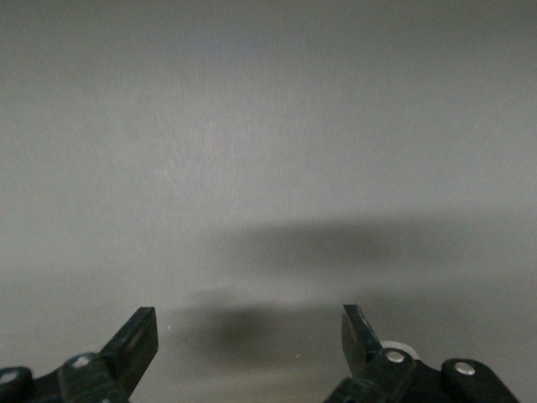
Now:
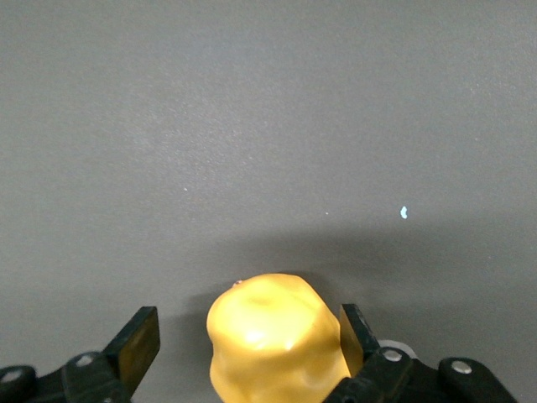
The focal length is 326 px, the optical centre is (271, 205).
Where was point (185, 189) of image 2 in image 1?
[169, 327]
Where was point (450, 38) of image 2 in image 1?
[412, 206]
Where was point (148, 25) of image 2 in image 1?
[141, 177]
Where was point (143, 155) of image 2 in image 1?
[132, 294]
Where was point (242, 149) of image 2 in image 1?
[221, 295]
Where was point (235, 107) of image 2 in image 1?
[217, 257]
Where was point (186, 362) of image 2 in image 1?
out of view
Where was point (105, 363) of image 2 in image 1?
on the gripper
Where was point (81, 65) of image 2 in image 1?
[79, 209]
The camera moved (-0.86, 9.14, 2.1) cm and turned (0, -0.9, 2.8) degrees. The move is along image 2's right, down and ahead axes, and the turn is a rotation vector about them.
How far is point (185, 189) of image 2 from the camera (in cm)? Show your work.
In image 1: (169, 327)
Lens distortion: small
Without the rotation = (169, 327) rotated by (0, 0.9, -2.8) degrees = (181, 331)
Disparity in y = 331 - 189 = 142 px
Pixels from centre = 331 - 205 = 126 px
Depth = (focal length · move down - pixels from centre · move ahead) / disparity = (326 · 9.14 - 126 · 2.1) / 142 = (2979.64 - 264.6) / 142 = 2715.04 / 142 = 19.1 cm
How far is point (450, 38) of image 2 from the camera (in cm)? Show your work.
In image 1: (412, 206)
Lens distortion: small
Without the rotation = (412, 206) rotated by (0, 0.9, -2.8) degrees = (418, 199)
Disparity in y = 199 - 38 = 161 px
Pixels from centre = 199 - 205 = -6 px
Depth = (focal length · move down - pixels from centre · move ahead) / disparity = (326 · 9.14 - (-6) · 2.1) / 161 = (2979.64 - (-12.6)) / 161 = 2992.24 / 161 = 18.6 cm
